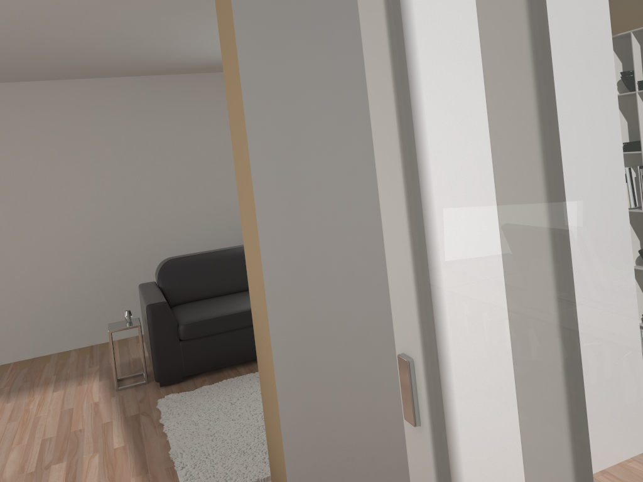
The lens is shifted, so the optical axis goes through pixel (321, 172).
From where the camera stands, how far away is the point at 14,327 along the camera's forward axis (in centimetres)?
521

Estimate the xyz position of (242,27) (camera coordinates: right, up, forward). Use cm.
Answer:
(-28, 52, 197)

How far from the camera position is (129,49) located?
442cm

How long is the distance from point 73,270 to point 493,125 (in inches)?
210

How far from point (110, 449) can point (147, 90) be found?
349 centimetres

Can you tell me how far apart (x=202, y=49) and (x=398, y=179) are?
3.87 metres

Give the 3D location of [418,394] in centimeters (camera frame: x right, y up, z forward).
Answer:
(22, -50, 125)

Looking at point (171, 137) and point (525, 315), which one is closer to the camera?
point (525, 315)

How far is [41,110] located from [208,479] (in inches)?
154

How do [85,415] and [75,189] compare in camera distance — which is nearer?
[85,415]

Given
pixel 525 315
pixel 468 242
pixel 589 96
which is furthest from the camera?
pixel 468 242

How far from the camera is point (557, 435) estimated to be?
883 millimetres

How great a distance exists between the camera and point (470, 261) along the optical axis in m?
1.04

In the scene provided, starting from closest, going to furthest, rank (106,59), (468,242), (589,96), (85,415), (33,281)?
(589,96) < (468,242) < (85,415) < (106,59) < (33,281)

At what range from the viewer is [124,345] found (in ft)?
17.5

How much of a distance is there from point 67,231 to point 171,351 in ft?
6.48

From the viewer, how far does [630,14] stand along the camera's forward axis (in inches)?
26.8

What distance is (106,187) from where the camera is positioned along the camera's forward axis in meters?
5.52

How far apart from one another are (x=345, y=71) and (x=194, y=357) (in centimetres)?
297

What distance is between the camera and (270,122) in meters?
2.01

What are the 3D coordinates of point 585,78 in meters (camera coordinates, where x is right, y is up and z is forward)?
(0.36, 0.13, 0.75)

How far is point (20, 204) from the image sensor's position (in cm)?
524
